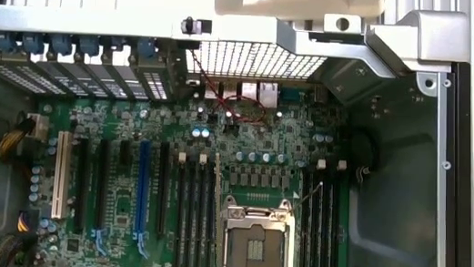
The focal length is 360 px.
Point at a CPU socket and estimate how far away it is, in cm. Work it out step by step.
Pixel: (258, 257)
Edges: (225, 249), (293, 251)
Size in the image = √((293 - 225)² + (251 - 249)²) = 68 px
Real size ≈ 6.8 cm
Distance = focal length × real size / size in the image = 360 × 6.8 / 68 = 36.0 cm
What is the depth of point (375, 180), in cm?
31.8
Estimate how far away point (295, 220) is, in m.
0.358
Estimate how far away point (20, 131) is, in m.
0.306
